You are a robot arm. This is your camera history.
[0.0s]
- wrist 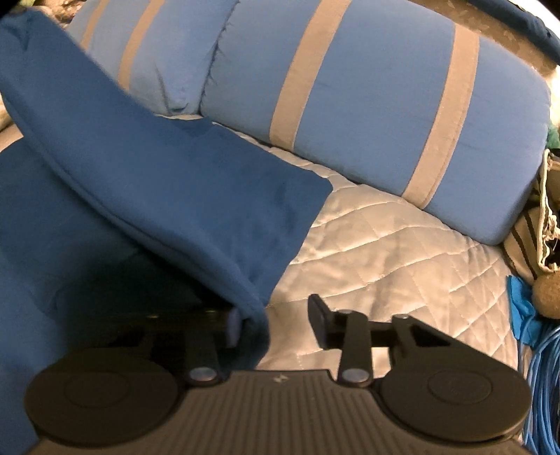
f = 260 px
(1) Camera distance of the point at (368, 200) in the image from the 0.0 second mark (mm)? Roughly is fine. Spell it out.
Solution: Two hundred ninety-seven millimetres
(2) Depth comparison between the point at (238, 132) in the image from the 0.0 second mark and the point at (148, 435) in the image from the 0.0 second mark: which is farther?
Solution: The point at (238, 132) in the image from the 0.0 second mark
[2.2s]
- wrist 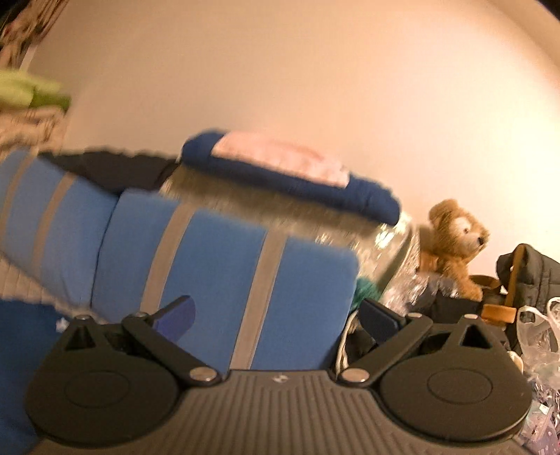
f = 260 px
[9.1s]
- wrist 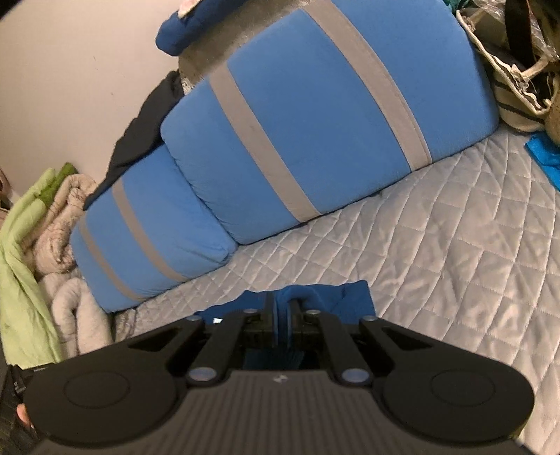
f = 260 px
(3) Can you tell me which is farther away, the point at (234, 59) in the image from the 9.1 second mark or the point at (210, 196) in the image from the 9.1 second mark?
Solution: The point at (210, 196) in the image from the 9.1 second mark
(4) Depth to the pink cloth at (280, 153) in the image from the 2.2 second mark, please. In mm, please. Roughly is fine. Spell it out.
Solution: Six hundred two millimetres
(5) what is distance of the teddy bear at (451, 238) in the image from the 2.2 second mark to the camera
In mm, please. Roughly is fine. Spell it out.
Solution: Six hundred forty-four millimetres
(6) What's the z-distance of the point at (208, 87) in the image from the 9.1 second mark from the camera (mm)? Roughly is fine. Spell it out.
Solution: Three hundred ninety-one millimetres
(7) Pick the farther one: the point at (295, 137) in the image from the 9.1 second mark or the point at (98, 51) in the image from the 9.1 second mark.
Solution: The point at (98, 51) in the image from the 9.1 second mark
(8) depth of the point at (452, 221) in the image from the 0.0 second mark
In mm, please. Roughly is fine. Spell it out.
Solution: Three hundred twenty-four millimetres
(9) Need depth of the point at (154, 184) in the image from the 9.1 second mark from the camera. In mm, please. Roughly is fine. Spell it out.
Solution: Five hundred nineteen millimetres
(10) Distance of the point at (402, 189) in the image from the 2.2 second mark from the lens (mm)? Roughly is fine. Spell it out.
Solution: Seven hundred seventy millimetres
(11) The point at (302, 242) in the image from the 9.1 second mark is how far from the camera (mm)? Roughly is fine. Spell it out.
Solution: Four hundred seventy-one millimetres
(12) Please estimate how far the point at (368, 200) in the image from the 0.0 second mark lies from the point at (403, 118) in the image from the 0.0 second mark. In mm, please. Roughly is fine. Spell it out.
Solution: One hundred thirty millimetres
